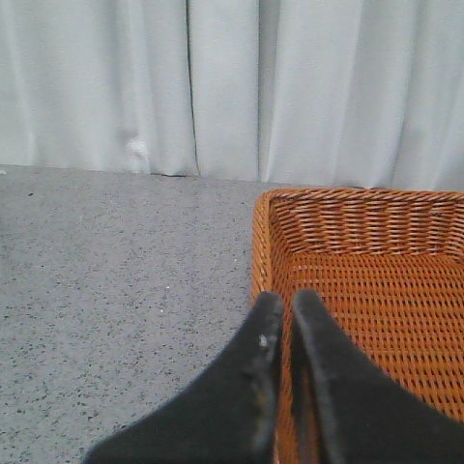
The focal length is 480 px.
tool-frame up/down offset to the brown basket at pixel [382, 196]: 77 millimeters down.
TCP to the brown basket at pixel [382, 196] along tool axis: 345 millimeters.
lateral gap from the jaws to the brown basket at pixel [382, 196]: 100 millimeters right.
